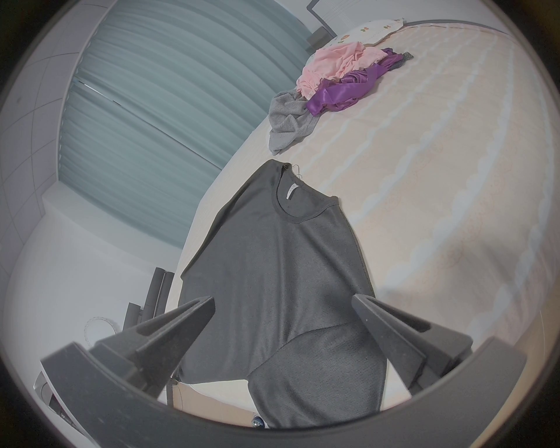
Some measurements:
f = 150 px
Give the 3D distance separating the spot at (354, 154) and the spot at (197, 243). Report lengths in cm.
70.0 cm.
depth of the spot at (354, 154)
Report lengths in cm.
19.9 cm.
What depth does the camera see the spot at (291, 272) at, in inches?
7.3 in.
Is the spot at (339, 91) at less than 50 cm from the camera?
Yes.
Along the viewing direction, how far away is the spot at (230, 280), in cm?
28.2 cm.
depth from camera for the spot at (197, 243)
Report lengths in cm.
65.1 cm.
